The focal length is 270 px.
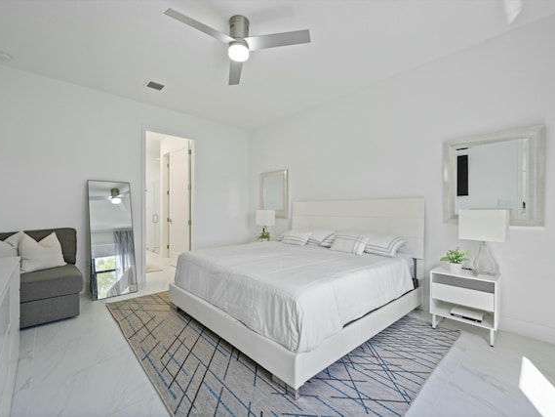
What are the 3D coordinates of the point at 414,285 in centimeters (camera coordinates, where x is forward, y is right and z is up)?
(307, 153, -87)

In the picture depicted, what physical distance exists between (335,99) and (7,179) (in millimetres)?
4475

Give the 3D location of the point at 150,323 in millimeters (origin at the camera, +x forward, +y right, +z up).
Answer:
(2717, -1319, -1193)

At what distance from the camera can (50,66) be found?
10.1 ft

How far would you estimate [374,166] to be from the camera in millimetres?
3695

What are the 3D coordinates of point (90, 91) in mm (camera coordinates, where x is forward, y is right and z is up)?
(3688, -2663, 1660)

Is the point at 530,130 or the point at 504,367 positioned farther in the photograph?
the point at 530,130

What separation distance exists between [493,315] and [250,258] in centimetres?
234

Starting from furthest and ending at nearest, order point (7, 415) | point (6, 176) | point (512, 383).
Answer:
point (6, 176) → point (512, 383) → point (7, 415)

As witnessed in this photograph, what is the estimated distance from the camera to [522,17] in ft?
8.11

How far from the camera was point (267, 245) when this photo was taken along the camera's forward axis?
3.76 metres

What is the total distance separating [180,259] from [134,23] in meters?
2.35

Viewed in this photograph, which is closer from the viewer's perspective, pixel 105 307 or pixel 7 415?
pixel 7 415

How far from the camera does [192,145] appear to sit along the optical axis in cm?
486

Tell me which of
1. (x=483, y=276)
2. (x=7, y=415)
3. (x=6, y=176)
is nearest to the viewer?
(x=7, y=415)

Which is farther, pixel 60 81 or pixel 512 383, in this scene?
pixel 60 81

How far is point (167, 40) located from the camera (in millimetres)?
2639

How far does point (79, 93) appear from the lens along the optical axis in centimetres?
360

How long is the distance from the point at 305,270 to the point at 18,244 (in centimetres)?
319

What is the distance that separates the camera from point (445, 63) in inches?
121

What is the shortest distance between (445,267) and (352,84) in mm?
2541

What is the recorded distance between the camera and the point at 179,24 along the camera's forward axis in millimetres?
2420

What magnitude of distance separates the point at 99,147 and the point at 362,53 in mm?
3713
